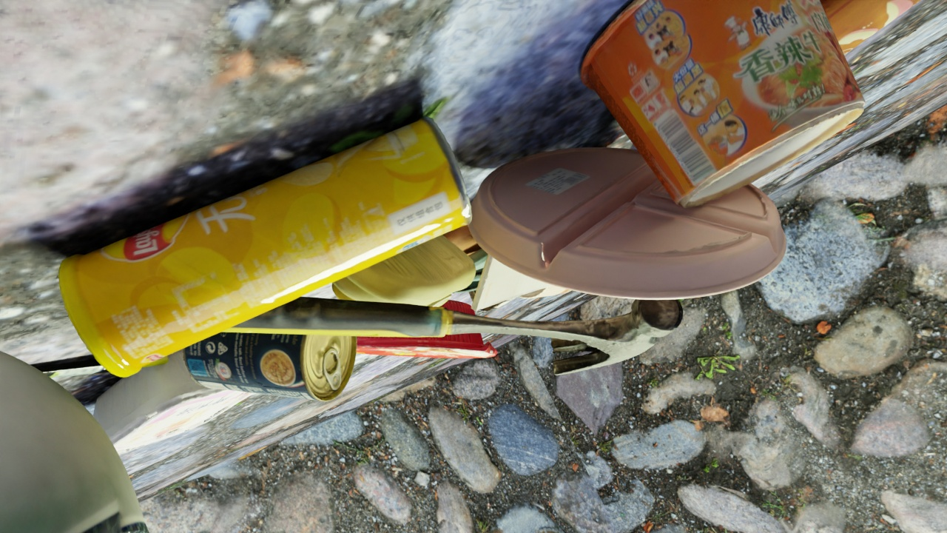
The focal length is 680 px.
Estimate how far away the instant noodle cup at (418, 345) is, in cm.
83.8
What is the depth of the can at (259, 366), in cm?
52.7
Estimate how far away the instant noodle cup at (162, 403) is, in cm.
67.8
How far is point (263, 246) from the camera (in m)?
0.35
